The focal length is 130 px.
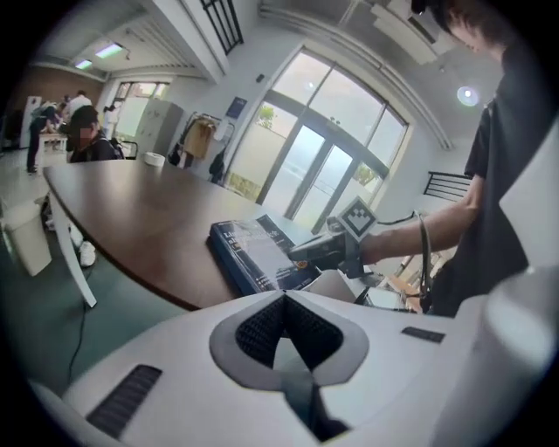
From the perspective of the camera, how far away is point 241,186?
305.3cm

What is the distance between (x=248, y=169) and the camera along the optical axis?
2908 mm

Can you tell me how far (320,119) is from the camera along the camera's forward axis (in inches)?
98.03

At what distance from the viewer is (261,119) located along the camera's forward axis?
8.253ft

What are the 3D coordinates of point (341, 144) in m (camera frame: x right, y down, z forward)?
(1.415, -1.924, 2.694)

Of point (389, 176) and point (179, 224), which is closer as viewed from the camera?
point (179, 224)

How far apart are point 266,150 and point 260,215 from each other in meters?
2.639

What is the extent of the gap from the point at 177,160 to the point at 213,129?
97.1cm

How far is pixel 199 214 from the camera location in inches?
15.50

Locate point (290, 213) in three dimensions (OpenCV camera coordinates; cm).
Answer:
(20.1, -29.3, 324.7)

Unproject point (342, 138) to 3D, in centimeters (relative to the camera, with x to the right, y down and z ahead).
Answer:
(143.2, -206.5, 263.7)

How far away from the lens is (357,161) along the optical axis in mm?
2822

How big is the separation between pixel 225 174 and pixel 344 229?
10.857 feet

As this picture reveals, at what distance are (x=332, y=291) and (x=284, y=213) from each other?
2.897 metres

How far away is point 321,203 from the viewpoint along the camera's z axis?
3188 millimetres

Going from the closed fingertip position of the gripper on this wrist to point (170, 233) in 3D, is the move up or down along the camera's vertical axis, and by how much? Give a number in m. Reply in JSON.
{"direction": "up", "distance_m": 0.034}

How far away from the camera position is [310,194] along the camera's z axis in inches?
122.58

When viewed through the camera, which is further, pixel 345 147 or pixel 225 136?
pixel 345 147

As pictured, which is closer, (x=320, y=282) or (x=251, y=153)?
(x=320, y=282)

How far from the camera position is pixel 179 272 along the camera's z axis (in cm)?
18.4

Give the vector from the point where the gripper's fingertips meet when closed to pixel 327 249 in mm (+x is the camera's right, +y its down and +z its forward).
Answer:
(85, -4, 149)

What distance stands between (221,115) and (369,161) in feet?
11.786

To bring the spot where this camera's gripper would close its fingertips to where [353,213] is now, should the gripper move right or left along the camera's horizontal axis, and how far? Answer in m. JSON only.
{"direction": "right", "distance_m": 0.129}

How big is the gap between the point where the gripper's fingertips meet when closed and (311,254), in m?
0.170

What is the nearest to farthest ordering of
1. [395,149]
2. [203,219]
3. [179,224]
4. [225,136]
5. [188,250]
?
[188,250] < [179,224] < [203,219] < [225,136] < [395,149]

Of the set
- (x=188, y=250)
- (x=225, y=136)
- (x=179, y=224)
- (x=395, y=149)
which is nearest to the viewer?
(x=188, y=250)

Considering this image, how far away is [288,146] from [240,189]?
1.530 m
